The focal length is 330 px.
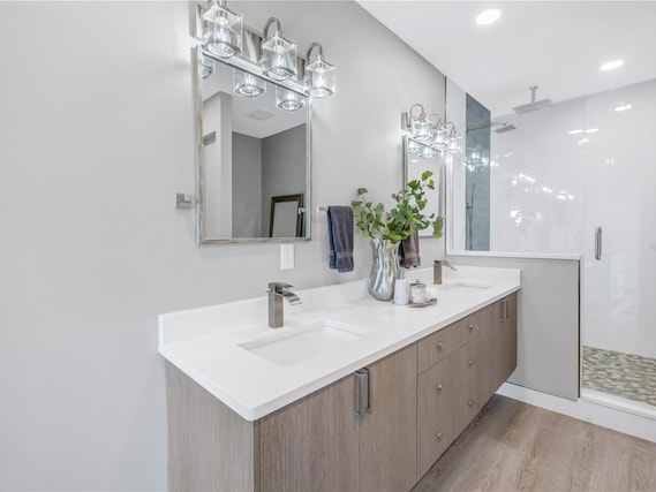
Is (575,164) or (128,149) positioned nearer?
(128,149)

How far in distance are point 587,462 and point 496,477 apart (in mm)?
541

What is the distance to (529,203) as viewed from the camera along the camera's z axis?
306 centimetres

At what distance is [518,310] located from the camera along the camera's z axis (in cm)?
242

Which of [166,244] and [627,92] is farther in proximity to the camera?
[627,92]

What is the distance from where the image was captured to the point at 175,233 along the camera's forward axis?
3.80 ft

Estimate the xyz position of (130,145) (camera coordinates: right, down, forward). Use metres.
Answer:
(-0.63, -0.32, 1.05)

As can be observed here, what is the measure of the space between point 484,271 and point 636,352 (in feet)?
4.92

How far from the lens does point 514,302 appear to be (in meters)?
2.35

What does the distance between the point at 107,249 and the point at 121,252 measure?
4cm

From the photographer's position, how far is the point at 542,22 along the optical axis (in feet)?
6.34

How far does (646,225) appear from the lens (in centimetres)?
275

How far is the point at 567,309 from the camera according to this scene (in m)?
2.23

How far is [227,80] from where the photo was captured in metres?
1.29

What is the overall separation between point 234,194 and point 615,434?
259cm

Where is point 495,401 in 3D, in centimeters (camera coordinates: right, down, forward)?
(121, 113, 244)

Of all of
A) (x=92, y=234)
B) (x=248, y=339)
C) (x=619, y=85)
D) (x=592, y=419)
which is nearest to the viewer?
(x=92, y=234)

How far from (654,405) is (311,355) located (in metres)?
2.26

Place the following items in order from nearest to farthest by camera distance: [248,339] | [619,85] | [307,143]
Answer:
1. [248,339]
2. [307,143]
3. [619,85]

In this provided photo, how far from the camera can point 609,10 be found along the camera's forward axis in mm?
1831

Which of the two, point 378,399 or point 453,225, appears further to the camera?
point 453,225

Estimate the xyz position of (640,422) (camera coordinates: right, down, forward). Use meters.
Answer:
(1.85, 1.04, 2.01)

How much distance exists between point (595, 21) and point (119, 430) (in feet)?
9.82
